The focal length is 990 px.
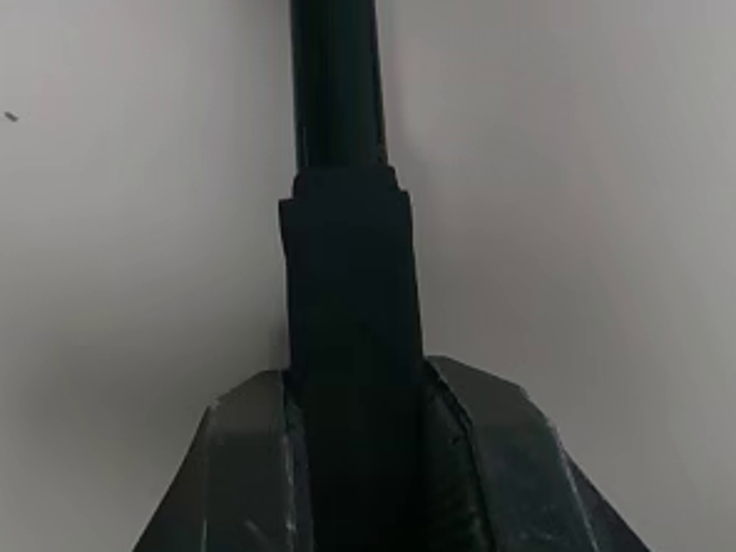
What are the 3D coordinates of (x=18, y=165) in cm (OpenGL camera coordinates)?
(-3.8, 1.2, -10.4)

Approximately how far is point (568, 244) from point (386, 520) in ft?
0.118

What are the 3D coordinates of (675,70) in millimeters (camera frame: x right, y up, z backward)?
(34, 23, -113)

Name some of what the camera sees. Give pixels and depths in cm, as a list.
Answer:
- slim red marker [336,33]: 10.2 cm

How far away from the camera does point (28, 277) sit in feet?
0.331

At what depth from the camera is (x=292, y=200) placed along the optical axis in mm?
97

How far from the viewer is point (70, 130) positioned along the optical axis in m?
0.104

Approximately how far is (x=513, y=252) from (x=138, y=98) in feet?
0.142

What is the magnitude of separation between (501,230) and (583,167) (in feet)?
0.039

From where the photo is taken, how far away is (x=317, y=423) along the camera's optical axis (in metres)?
0.092

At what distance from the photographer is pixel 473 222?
0.105 metres

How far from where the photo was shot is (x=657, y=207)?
0.109 metres

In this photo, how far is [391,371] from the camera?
0.093 m

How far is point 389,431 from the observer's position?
3.62 inches

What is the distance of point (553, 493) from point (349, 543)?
24mm

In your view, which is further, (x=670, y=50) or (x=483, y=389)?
(x=670, y=50)
